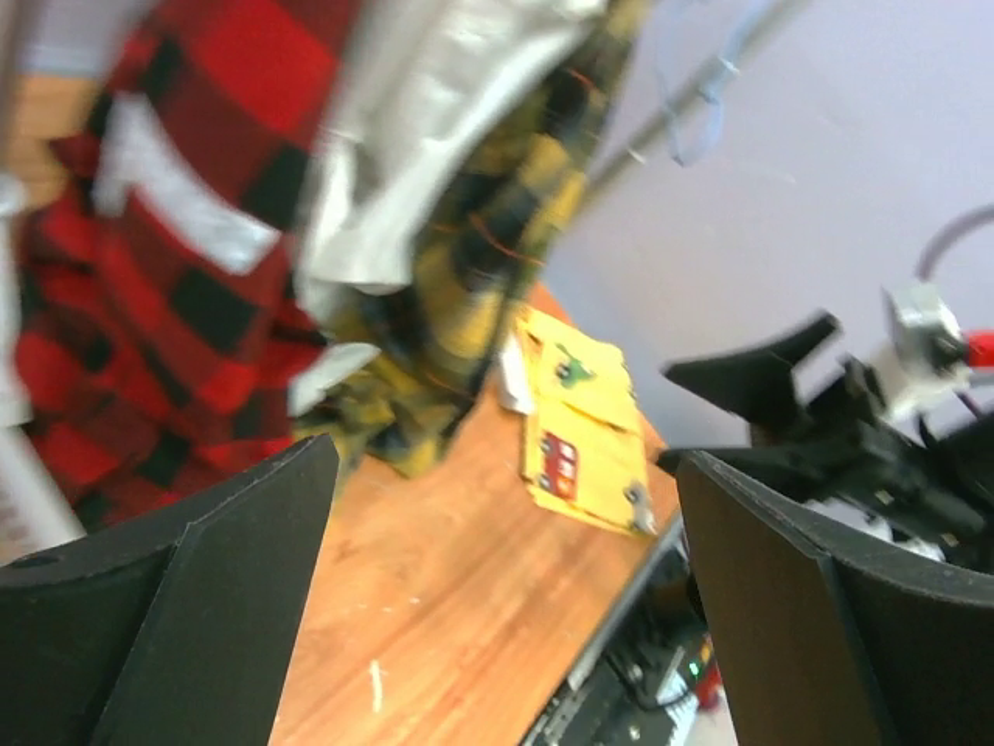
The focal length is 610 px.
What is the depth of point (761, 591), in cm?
9.7
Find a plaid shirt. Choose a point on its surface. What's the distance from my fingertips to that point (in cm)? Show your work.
Where the fingertips would meet: at (503, 454), depth: about 14.9 cm
Plaid shirt: at (440, 330), depth: about 43.0 cm
Forward = object depth - fingertip depth = 43.0 - 14.9 = 28.1 cm
Right of the fingertips: about -4.6 cm
Down from the fingertips: about -5.3 cm
Straight-line distance = sqrt(forward^2 + right^2 + down^2) = sqrt(28.1^2 + (-4.6)^2 + (-5.3)^2) = 29.0 cm
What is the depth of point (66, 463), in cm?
36.6
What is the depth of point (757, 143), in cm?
74.0
